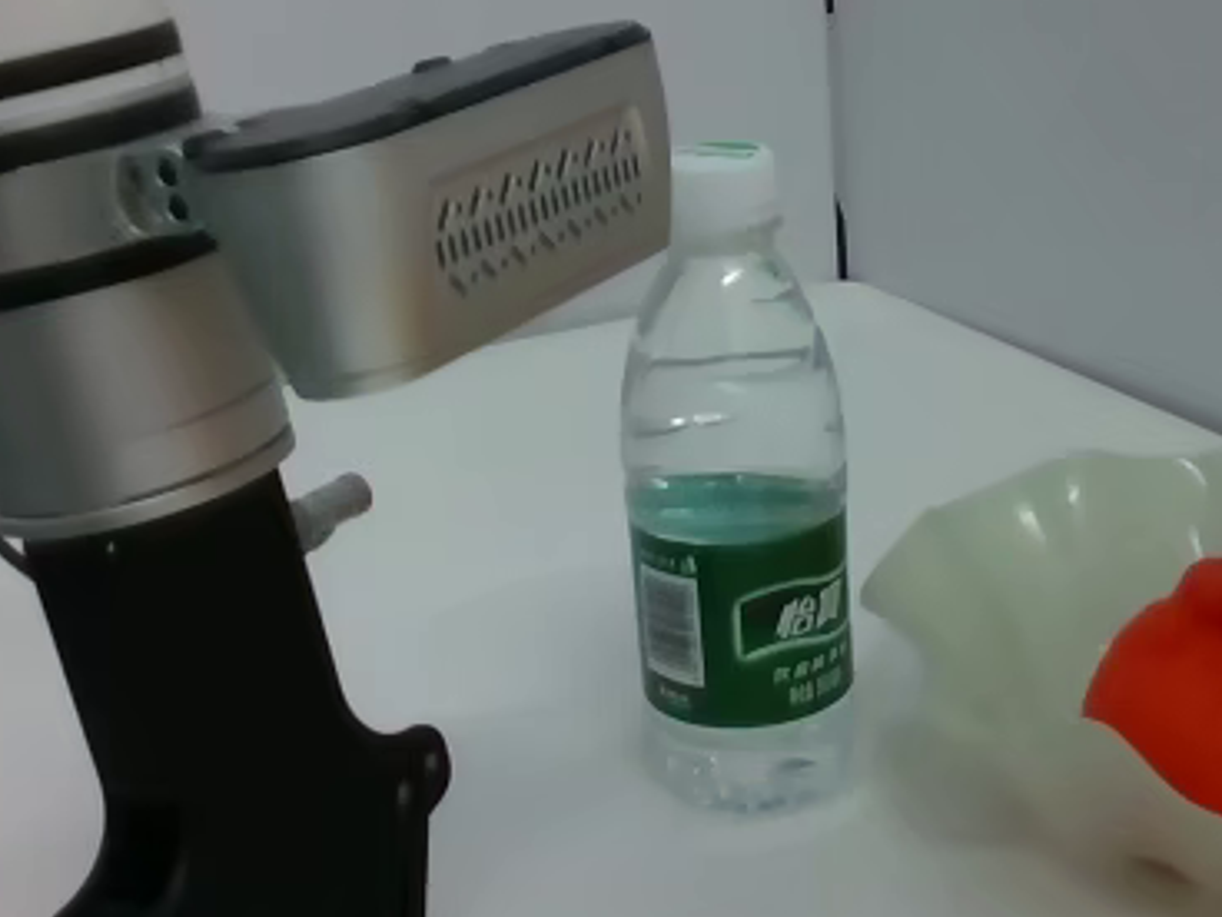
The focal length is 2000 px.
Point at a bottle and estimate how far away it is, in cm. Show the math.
Pixel: (742, 490)
Endpoints: (720, 143), (749, 807)
Size in pixels = √((749 - 720)² + (807 - 143)²) = 665 px
Physical size ≈ 17.8 cm
Depth = focal length × physical size / size in pixels = 2000 × 17.8 / 665 = 53.5 cm
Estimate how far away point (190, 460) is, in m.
0.369
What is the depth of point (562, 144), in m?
0.367
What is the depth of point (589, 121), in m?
0.374
